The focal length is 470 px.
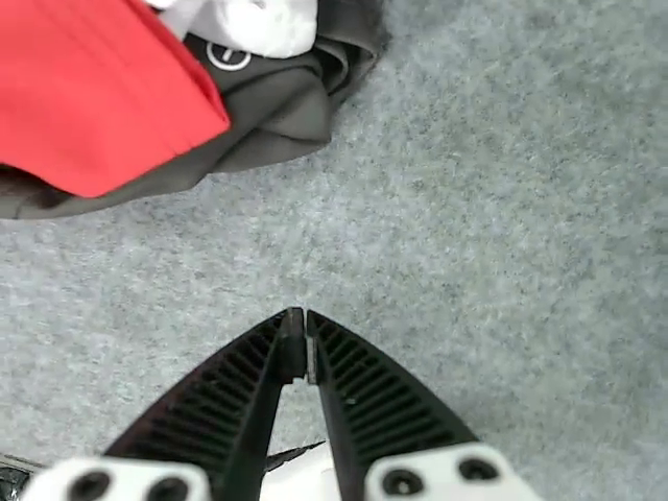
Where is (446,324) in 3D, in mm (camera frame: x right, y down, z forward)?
(61, 38, 231)

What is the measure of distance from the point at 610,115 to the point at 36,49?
19.6cm

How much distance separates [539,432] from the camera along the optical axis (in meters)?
0.263

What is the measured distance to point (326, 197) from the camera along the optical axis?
7.96 inches

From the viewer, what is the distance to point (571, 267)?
218mm

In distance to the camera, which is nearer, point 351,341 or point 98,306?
point 351,341

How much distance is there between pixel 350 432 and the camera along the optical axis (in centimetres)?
8.8

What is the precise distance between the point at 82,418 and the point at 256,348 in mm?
190

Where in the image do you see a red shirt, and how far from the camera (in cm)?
(94, 94), 11.7 cm

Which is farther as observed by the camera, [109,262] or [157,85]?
[109,262]

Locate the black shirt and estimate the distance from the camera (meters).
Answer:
[272, 98], 0.143 meters

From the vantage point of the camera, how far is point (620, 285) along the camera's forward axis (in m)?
0.223

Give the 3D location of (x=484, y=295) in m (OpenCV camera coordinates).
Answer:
(0.078, 0.024, 0.225)

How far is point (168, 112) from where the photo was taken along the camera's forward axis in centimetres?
12.0

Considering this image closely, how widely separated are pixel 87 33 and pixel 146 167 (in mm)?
36

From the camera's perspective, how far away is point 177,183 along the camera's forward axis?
0.487 ft

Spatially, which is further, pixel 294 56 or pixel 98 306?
pixel 98 306

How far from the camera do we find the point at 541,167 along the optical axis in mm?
197

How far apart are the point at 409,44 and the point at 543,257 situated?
0.112m
